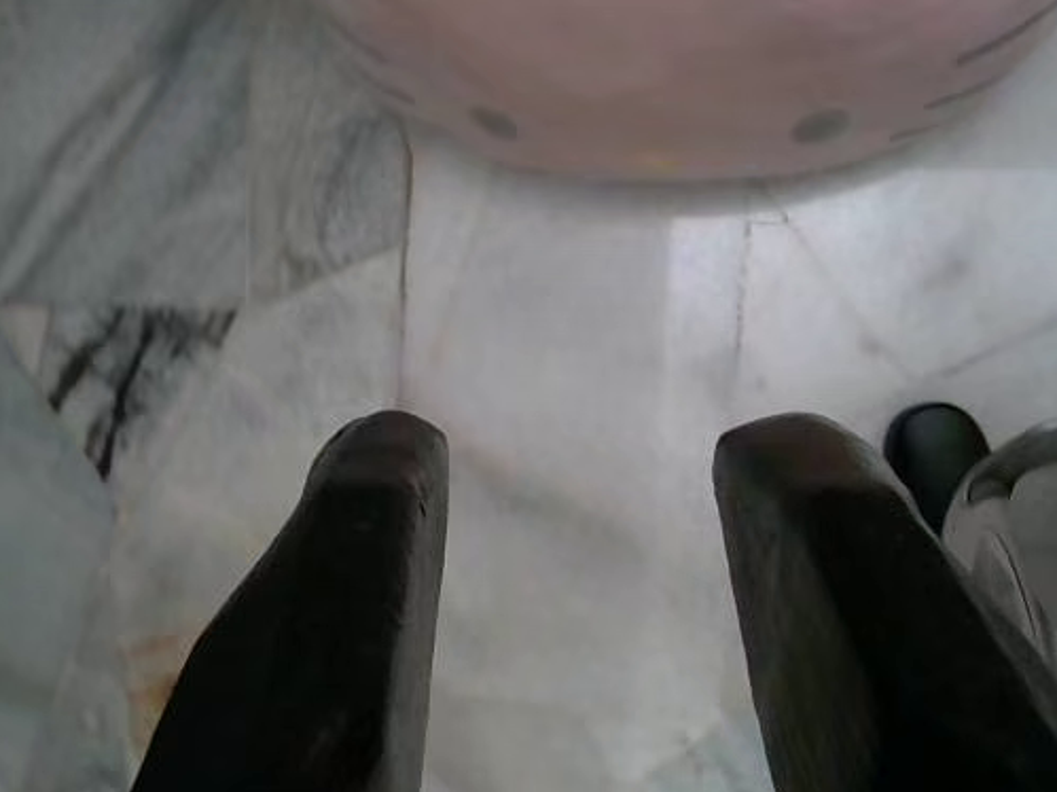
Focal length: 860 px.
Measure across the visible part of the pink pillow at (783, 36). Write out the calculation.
Real size ≈ 35.7 cm
Edge pixels: (346, 36), (1041, 36)
Size in pixels = 1041 − 346 = 695 px
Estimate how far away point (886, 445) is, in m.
0.588
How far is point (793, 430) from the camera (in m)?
0.092
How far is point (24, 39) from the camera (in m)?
0.754
